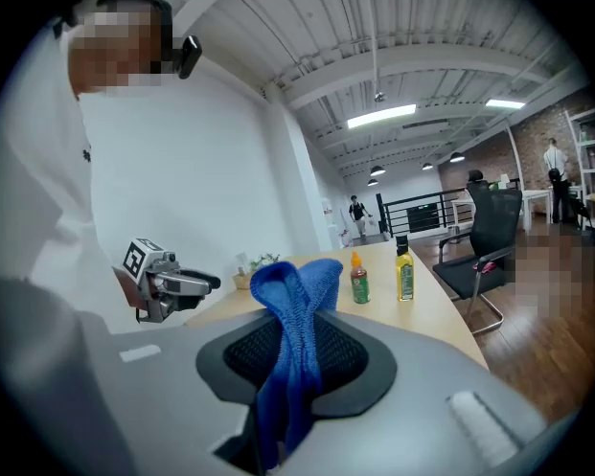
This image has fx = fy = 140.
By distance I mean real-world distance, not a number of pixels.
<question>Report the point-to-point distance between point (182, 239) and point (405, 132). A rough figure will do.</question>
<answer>About 479 centimetres</answer>
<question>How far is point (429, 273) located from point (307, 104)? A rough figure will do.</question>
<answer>About 283 centimetres</answer>
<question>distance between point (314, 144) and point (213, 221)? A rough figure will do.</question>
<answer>About 324 centimetres</answer>
